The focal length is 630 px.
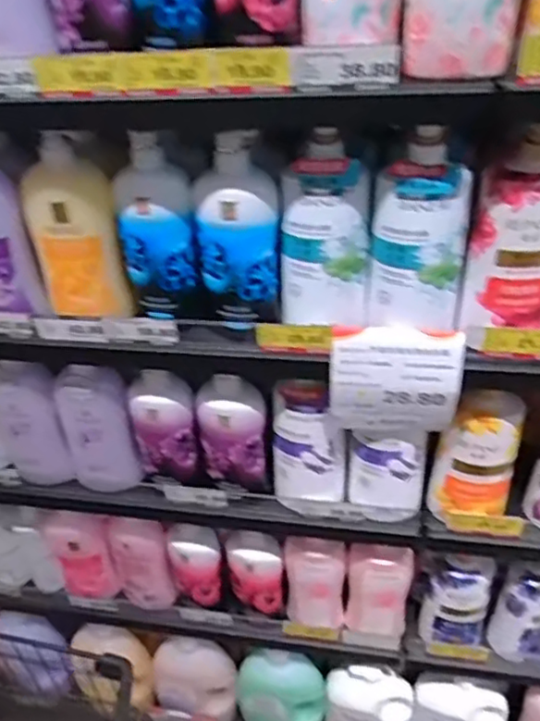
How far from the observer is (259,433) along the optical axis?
0.877 meters

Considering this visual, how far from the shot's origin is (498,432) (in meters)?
0.806

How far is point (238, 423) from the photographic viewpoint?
856 millimetres

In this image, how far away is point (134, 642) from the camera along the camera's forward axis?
132.9 cm

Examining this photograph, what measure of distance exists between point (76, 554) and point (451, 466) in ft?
2.181

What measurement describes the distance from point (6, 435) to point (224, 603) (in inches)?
19.04

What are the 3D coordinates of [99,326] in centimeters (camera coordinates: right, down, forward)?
(-21.2, -4.3, 77.3)

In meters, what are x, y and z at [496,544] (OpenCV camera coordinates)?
(0.308, 0.250, 0.911)

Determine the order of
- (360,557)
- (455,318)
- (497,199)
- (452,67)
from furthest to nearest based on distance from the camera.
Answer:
1. (360,557)
2. (455,318)
3. (497,199)
4. (452,67)

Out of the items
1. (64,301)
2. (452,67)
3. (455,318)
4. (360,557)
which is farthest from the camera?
(360,557)

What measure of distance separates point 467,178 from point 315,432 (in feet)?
1.239

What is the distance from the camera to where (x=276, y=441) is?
34.95 inches

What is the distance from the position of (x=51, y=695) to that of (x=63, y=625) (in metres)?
0.170

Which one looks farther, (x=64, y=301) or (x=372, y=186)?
(x=64, y=301)

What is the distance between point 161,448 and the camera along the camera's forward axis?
0.918m

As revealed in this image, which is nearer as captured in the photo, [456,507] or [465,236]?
[465,236]

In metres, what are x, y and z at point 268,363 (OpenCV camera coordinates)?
(-0.003, 0.002, 0.782)

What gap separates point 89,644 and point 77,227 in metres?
0.953

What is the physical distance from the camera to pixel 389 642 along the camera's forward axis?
113.1 cm

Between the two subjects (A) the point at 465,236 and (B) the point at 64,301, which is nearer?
(A) the point at 465,236

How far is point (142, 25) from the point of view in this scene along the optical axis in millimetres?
563

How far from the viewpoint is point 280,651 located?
123.3cm

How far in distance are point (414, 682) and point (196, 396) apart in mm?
732
